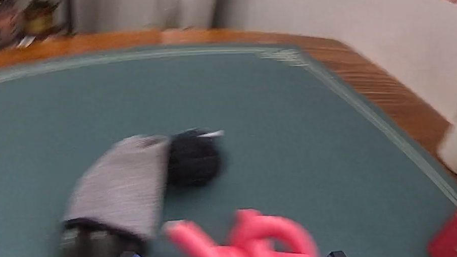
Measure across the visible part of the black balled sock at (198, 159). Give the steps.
Actual size ≈ 4.6 cm
Opposite edges: (167, 159), (224, 159)
Size in the image = 224 − 167 = 57 px
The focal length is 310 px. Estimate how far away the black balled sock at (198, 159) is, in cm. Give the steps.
Distance from the camera = focal length × actual size / size in the image = 310 × 4.6 / 57 = 25.0 cm
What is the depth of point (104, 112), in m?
0.334
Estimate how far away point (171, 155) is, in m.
0.241
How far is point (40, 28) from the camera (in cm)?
107.3
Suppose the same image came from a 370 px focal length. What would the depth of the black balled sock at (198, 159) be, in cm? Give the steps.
Distance from the camera = focal length × actual size / size in the image = 370 × 4.6 / 57 = 29.9 cm
